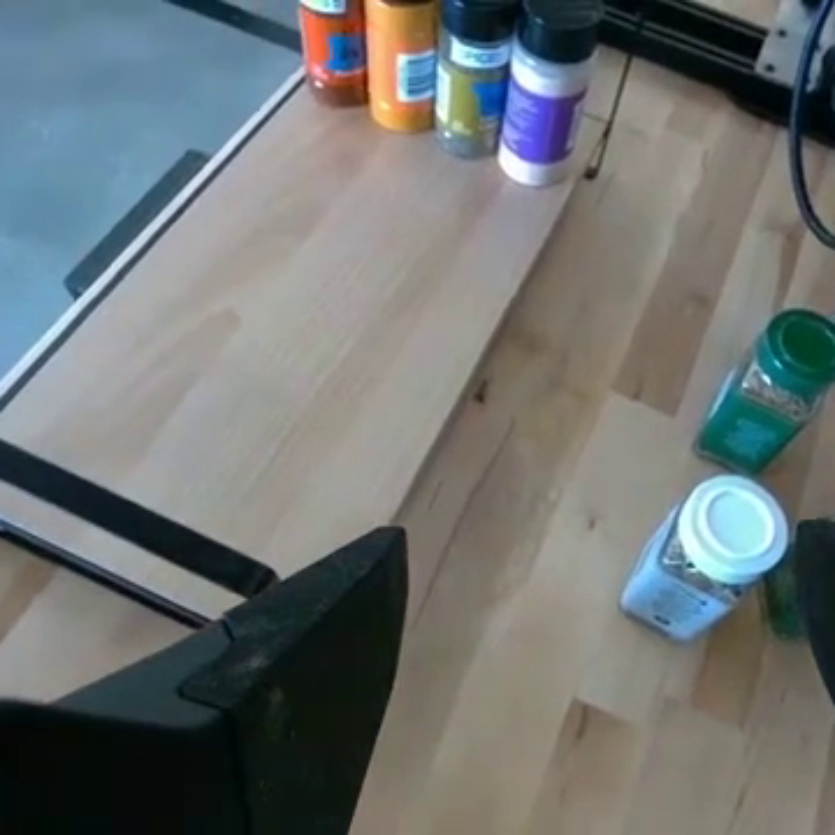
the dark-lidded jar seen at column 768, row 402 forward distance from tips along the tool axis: 0.27 m
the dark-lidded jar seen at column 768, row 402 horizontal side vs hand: right
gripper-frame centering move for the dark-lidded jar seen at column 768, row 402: 0.11 m to the right, then 0.07 m down
